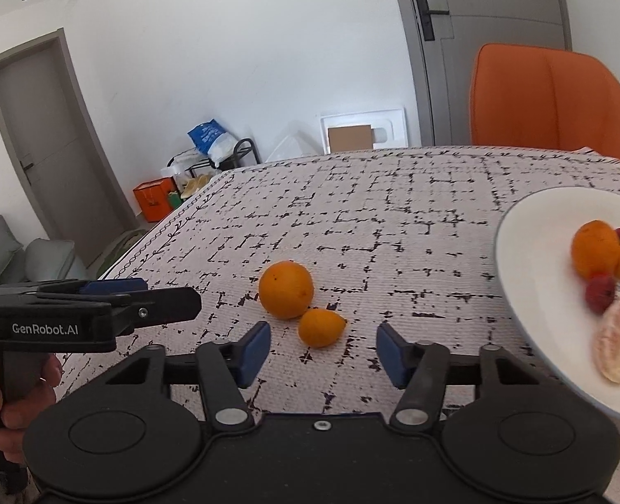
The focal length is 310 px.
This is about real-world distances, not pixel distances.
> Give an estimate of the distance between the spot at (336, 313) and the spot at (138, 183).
Roughly 107.8 inches.
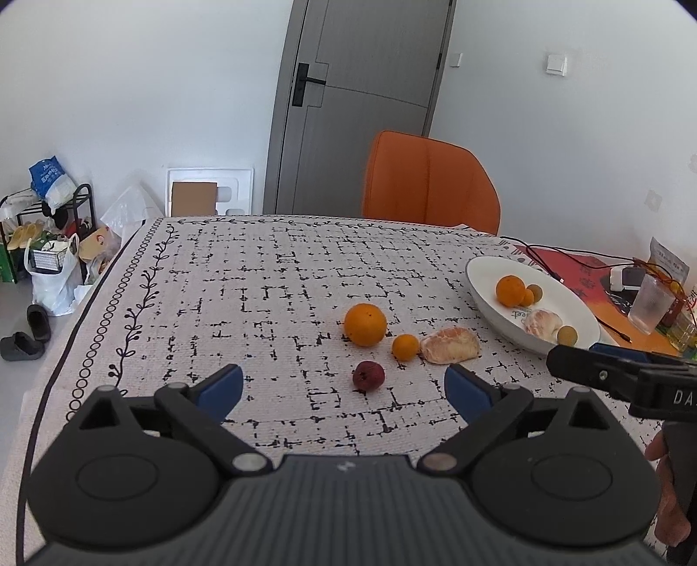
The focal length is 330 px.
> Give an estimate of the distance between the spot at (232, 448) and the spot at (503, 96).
Roughly 61.4 inches.
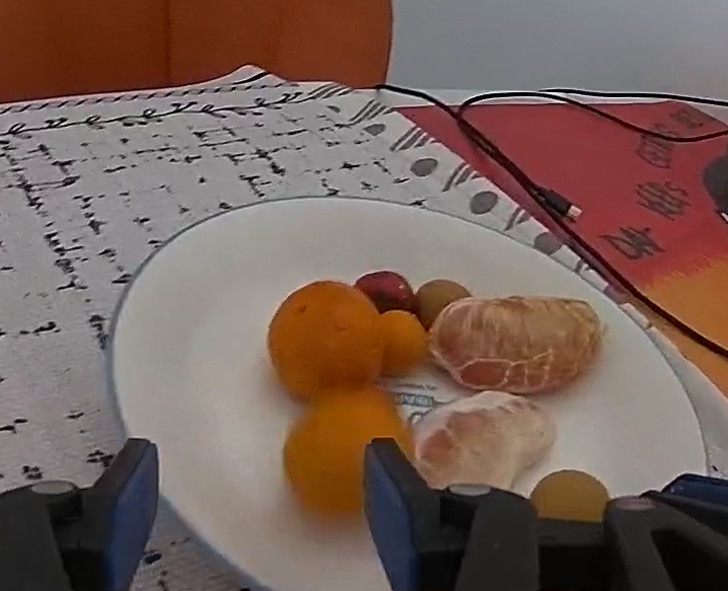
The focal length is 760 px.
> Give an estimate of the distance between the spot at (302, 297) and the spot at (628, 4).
Roughly 31.1 inches.
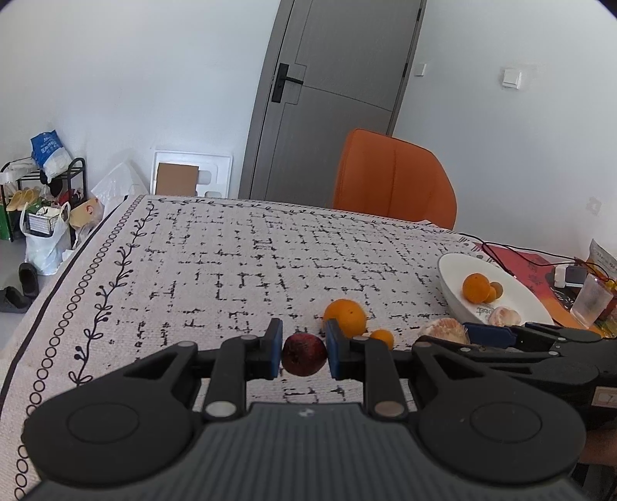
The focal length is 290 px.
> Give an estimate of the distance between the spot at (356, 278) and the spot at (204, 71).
Roughly 59.3 inches.
